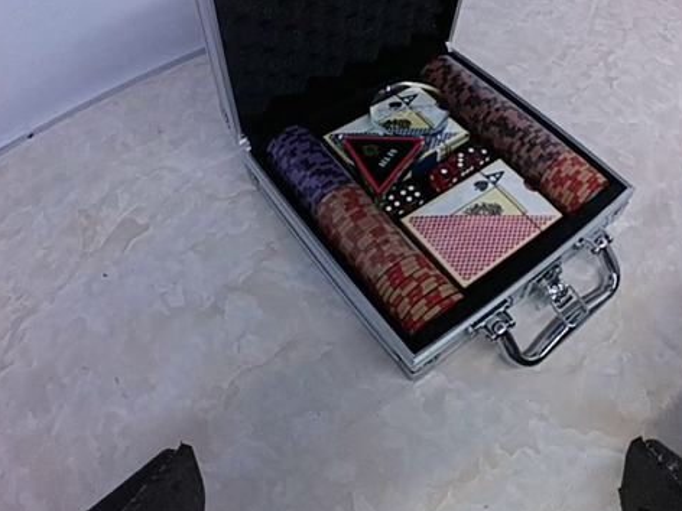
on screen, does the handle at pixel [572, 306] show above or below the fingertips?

above

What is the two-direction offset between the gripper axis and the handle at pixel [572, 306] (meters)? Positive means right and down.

0.106, 0.092

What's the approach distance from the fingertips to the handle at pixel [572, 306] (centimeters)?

19.0

